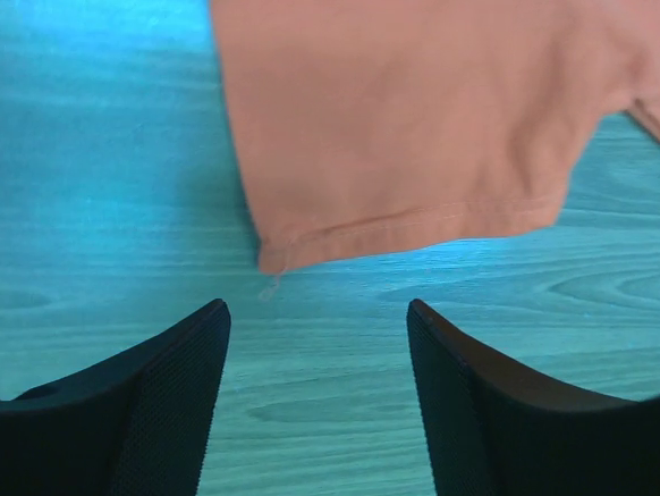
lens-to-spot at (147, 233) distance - 18.7cm.
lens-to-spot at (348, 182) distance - 19.4cm.
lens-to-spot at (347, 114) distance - 18.3cm.
